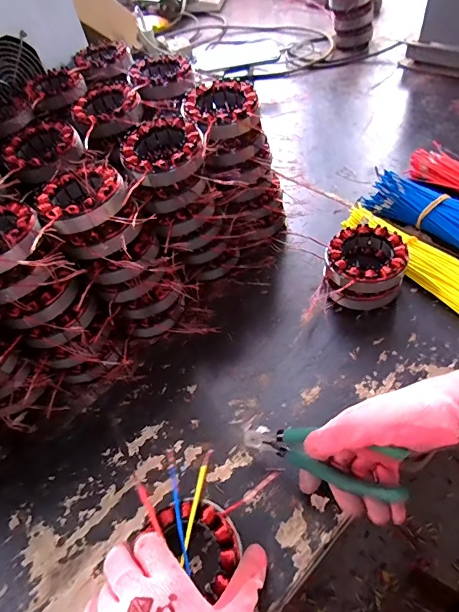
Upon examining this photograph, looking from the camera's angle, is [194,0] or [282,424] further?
[194,0]

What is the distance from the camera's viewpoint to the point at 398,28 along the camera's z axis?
90.2 centimetres

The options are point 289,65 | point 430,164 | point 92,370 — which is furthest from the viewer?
point 289,65

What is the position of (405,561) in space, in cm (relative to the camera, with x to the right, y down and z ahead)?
(33.8, 49.3, 76.1)

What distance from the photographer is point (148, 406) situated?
0.435 m

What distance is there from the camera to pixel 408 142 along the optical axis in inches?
26.04

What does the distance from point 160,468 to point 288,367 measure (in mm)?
168

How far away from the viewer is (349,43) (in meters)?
0.889

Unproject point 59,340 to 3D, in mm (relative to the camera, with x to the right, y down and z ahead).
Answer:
(-172, 35, 399)

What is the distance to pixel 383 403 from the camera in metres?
0.295

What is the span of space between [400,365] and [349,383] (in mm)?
58

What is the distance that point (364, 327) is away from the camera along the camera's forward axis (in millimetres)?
452

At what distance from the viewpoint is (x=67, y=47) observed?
1.993 ft

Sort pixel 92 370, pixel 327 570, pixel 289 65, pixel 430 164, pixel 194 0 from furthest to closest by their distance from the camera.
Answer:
1. pixel 194 0
2. pixel 289 65
3. pixel 327 570
4. pixel 430 164
5. pixel 92 370

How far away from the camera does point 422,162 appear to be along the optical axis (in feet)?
1.934

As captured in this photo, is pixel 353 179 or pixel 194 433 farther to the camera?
pixel 353 179

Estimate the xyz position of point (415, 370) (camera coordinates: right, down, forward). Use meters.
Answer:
(0.193, 0.067, 0.410)

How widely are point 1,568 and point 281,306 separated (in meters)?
0.384

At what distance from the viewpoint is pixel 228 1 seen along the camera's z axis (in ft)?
4.205

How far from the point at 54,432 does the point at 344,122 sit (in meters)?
0.699

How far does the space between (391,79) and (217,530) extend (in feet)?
2.913

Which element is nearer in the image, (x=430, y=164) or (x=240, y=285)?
(x=240, y=285)

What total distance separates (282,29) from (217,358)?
3.288 ft
